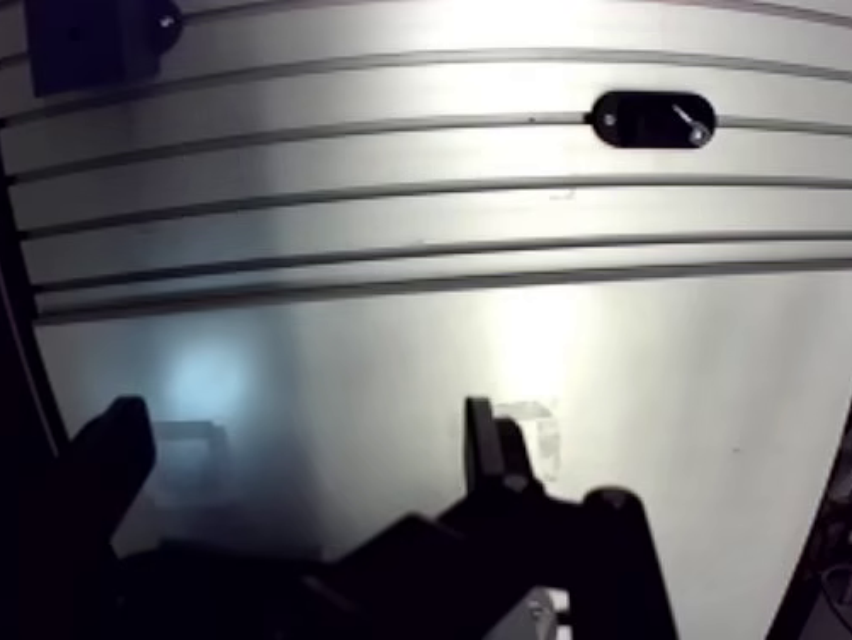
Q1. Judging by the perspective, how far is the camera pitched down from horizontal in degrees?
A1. 69°.

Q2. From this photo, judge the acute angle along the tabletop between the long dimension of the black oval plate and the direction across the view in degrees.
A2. 3°.

